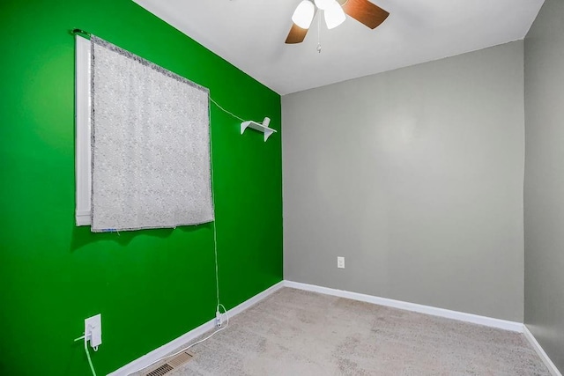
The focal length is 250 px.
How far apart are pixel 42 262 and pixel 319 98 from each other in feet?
8.98

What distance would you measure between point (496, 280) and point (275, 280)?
208 centimetres

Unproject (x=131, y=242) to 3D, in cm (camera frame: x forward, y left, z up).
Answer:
(158, 94, -34)

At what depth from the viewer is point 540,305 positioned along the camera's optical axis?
5.58 ft

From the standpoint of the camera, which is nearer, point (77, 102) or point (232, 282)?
point (77, 102)

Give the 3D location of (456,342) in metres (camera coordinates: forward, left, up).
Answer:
(1.89, -1.30, -1.15)

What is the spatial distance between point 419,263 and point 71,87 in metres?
2.91

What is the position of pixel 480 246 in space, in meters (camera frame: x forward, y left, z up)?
(2.16, -1.70, -0.50)

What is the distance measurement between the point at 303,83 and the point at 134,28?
1.73m

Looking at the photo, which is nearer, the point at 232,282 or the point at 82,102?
the point at 82,102

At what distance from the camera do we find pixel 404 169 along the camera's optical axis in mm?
2473

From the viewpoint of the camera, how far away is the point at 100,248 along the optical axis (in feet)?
4.71

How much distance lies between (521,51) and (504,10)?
539 mm

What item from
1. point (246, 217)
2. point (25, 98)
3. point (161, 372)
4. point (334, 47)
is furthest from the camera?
point (246, 217)

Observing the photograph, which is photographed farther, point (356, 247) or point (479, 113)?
point (356, 247)

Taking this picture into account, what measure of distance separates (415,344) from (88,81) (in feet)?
8.90

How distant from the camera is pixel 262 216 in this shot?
2.78 m

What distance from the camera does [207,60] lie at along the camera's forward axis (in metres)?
2.12

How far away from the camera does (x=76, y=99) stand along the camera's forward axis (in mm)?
1333

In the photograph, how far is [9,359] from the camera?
1.11 m

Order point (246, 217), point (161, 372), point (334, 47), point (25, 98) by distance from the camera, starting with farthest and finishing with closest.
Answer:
point (246, 217)
point (334, 47)
point (161, 372)
point (25, 98)

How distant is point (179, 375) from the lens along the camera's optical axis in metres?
1.55

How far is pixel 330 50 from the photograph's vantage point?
2191 mm
